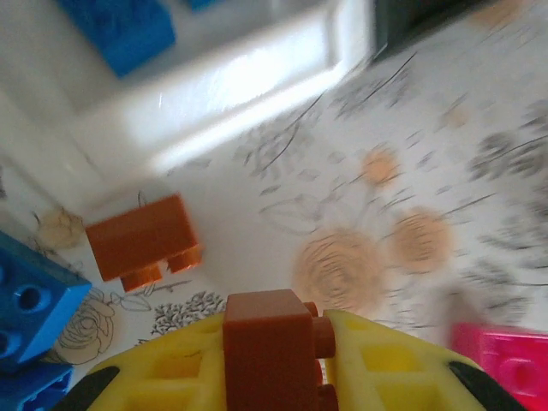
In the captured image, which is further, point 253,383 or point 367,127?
point 367,127

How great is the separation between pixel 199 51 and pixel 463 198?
140 mm

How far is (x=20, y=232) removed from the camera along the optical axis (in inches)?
5.19

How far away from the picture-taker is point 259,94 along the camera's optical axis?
116 mm

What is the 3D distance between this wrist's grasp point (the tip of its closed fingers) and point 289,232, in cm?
5.6

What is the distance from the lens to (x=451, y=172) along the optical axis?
0.158 m

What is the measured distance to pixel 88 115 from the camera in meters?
0.096

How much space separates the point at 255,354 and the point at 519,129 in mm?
174

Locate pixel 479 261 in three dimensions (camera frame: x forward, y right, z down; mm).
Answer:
(153, 93, 26)

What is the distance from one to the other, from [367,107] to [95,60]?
12.4 cm

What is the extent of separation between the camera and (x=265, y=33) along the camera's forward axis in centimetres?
10.8

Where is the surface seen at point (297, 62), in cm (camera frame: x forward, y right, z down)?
(11.6, 0.7, -5.0)

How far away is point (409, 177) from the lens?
0.155 meters

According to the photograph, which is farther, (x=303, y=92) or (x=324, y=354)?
(x=303, y=92)

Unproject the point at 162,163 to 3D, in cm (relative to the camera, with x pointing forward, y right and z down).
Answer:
(11.2, -3.9, -1.4)

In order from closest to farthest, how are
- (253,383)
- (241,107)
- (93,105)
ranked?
1. (253,383)
2. (241,107)
3. (93,105)

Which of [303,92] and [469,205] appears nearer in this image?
[303,92]

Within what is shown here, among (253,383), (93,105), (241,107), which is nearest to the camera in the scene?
(253,383)

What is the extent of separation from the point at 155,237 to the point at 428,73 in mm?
150

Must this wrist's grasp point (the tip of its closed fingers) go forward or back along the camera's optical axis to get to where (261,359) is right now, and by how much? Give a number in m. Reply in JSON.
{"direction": "back", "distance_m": 0.023}

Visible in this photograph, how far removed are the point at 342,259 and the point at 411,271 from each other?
0.106ft

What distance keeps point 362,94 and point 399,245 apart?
73 millimetres

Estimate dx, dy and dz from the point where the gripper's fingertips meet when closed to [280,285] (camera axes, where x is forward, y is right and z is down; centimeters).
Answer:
(4.7, 0.0, -0.1)

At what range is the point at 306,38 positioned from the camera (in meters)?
0.113

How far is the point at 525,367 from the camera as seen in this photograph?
12.5 centimetres

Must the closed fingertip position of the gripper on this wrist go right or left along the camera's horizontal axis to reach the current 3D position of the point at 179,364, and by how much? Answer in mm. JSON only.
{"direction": "left", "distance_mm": 23}

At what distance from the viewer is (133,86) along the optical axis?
5.67 inches
